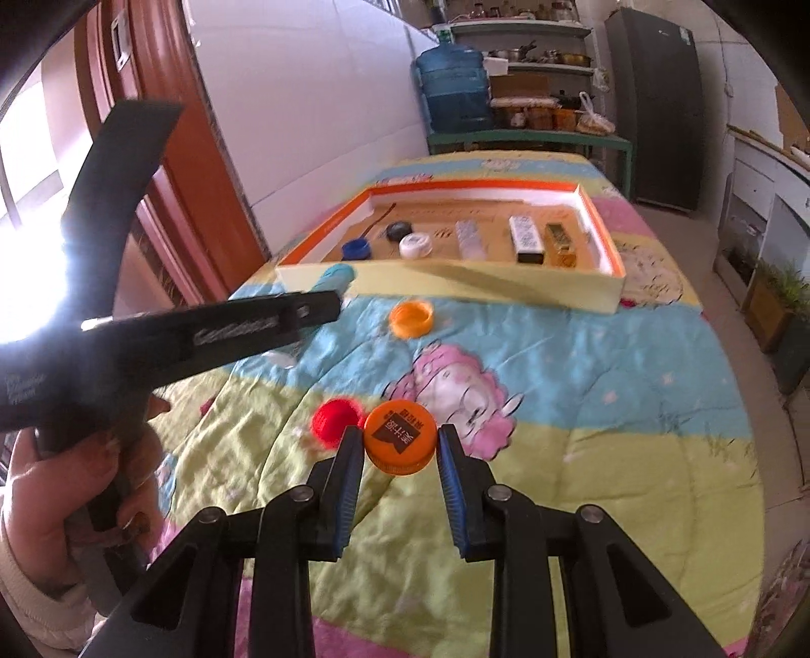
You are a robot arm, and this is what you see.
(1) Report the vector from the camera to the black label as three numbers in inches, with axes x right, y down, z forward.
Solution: (0.0, 1.3, 4.6)
